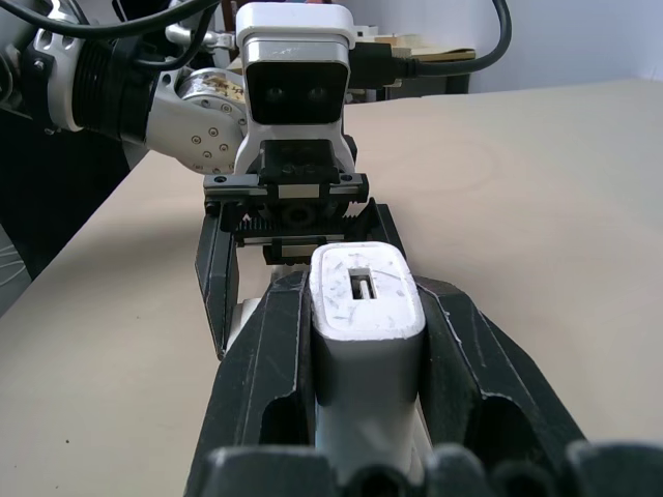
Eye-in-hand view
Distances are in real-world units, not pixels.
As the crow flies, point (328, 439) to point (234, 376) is 3.6 centimetres.
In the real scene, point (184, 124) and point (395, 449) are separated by 22.4 centimetres, point to point.
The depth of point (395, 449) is 8.8 centimetres.
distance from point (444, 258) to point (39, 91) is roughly 24.8 centimetres
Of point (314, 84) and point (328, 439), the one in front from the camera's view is point (328, 439).
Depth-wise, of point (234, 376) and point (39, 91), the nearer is point (234, 376).
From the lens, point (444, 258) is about 24.6 centimetres away.
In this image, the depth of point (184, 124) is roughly 24.9 centimetres.
